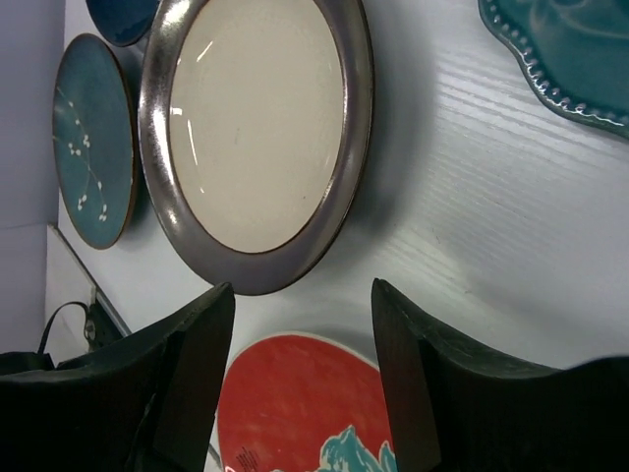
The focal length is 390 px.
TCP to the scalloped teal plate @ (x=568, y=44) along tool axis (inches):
2.1
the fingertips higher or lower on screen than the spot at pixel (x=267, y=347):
higher
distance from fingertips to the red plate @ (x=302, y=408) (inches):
5.6
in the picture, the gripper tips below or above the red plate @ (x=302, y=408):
above
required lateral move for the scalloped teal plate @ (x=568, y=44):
right
